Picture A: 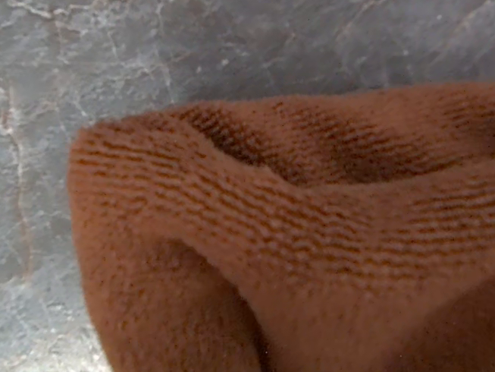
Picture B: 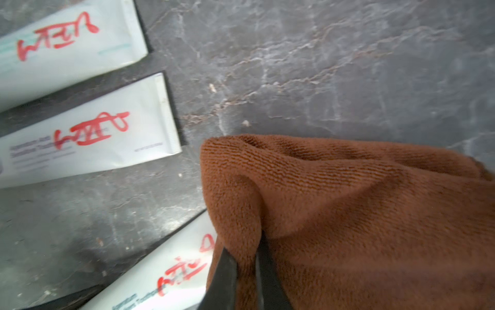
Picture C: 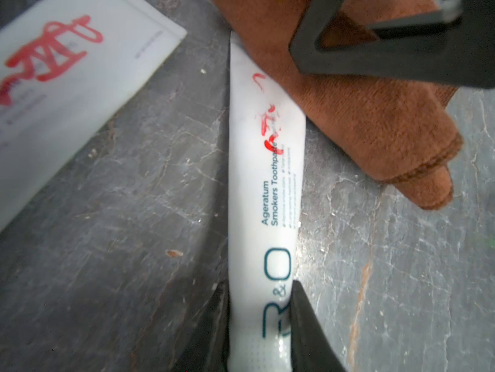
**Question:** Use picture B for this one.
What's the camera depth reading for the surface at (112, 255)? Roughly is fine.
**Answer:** 14 centimeters

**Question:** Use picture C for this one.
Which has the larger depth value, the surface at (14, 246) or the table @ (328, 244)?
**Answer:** the table @ (328, 244)

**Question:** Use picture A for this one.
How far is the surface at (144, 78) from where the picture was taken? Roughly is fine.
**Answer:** 11 centimeters

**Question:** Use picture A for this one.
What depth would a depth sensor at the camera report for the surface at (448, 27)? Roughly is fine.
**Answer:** 10 centimeters

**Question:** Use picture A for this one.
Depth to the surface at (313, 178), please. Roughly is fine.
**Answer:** 10 centimeters

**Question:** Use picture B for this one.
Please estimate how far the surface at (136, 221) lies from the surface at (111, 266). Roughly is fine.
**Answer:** 4 centimeters

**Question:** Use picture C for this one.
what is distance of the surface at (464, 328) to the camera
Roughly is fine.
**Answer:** 15 centimeters

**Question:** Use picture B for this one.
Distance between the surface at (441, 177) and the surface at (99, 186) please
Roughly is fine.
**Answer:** 22 centimeters

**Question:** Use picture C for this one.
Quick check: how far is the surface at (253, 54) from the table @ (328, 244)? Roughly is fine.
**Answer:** 11 centimeters

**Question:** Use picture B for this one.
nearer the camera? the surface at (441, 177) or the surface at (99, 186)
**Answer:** the surface at (441, 177)

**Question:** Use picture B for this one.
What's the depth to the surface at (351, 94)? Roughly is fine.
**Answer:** 10 centimeters

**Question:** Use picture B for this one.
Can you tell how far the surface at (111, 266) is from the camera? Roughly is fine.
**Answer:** 14 centimeters

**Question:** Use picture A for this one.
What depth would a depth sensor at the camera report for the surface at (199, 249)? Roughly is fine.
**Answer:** 8 centimeters

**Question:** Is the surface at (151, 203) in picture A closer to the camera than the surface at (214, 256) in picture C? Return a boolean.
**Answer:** true

